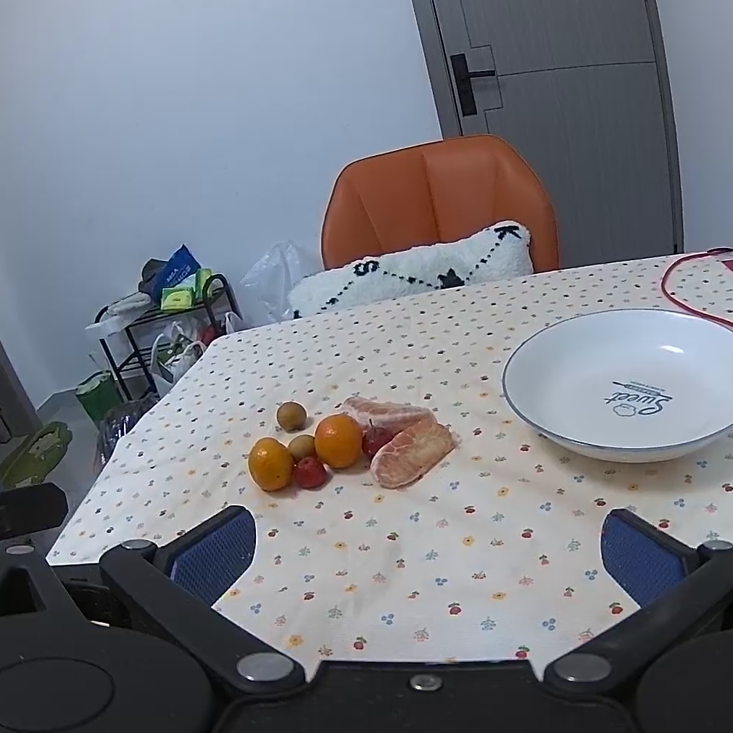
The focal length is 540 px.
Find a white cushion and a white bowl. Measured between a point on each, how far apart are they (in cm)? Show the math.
White cushion: pixel (489, 255), depth: about 102.2 cm
White bowl: pixel (626, 386), depth: about 43.4 cm
Offset in the image plane: about 25.2 cm
Depth offset = 102.2 - 43.4 = 58.8 cm
Total distance = sqrt(offset in the image plane^2 + depth offset^2) = sqrt(25.2^2 + 58.8^2) = 64.0 cm
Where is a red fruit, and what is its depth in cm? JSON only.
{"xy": [311, 474], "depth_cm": 41.1}
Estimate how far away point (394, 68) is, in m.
1.75
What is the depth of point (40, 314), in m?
2.31
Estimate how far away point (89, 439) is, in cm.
217.2
